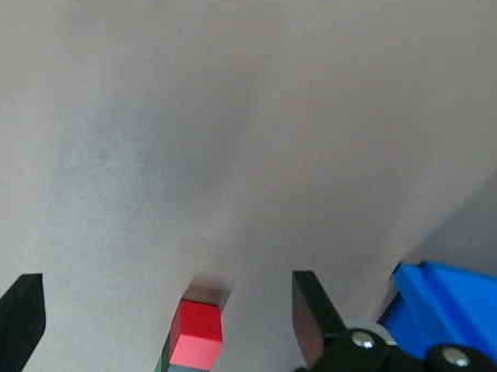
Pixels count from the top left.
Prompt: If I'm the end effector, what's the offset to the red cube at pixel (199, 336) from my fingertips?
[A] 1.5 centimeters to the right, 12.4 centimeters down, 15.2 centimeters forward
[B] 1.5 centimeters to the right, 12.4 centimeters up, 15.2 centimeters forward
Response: A

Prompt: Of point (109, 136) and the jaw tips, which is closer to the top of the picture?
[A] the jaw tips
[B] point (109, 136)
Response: B

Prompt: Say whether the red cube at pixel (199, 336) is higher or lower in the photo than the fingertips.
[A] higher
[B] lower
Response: B

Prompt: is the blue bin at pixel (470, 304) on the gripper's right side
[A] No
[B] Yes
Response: B

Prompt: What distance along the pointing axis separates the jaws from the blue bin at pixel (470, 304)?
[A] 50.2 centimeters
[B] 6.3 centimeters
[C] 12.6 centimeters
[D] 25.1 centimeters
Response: C

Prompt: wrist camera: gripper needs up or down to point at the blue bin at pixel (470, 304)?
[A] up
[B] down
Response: B

